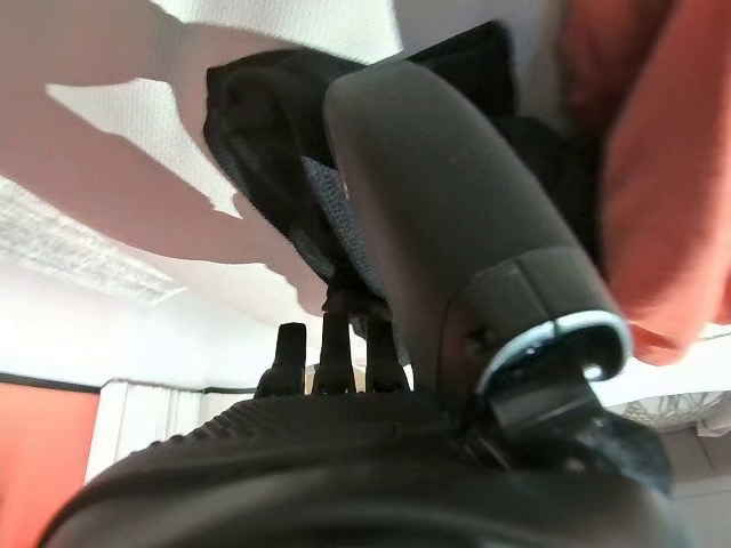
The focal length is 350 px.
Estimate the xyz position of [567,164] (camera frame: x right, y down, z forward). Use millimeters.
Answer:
(87, -45, 150)

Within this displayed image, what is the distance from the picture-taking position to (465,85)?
0.531ft

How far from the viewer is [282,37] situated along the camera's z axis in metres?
0.162

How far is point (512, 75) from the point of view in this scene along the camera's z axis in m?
0.163

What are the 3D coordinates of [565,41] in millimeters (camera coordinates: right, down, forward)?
(90, -101, 155)

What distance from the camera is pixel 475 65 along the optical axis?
16.0 centimetres

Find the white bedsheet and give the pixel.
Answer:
(136, 297)

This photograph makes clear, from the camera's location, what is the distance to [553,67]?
166 mm

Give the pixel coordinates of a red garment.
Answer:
(663, 171)

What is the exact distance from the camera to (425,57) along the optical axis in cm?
16.1

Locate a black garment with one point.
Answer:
(268, 127)

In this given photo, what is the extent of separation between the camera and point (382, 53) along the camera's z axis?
6.54 inches

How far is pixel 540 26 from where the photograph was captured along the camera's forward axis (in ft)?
0.514

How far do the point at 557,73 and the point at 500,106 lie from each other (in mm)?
35

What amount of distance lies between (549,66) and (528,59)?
0.037ft
